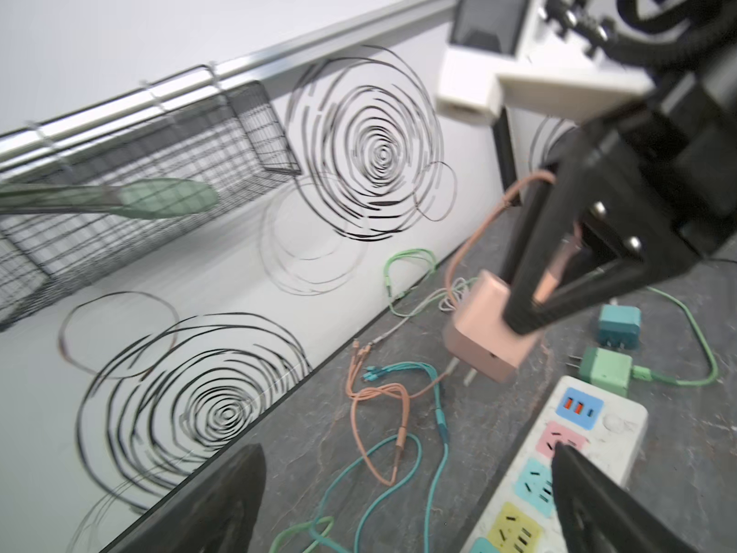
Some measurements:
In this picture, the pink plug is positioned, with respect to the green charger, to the left.
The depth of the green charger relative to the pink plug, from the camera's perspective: farther.
